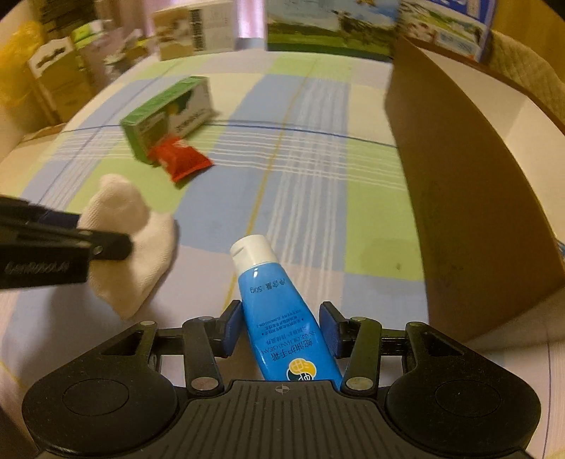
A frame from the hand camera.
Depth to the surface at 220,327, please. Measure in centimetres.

Maybe 9.6 cm.

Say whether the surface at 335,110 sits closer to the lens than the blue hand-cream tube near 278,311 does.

No.

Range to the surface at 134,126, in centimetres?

I'd say 20.5 cm.

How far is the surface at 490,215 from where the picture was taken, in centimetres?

Roughly 10.2 cm from the viewpoint.

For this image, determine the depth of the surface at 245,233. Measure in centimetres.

Around 19.8 cm.

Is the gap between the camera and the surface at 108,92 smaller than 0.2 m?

No.

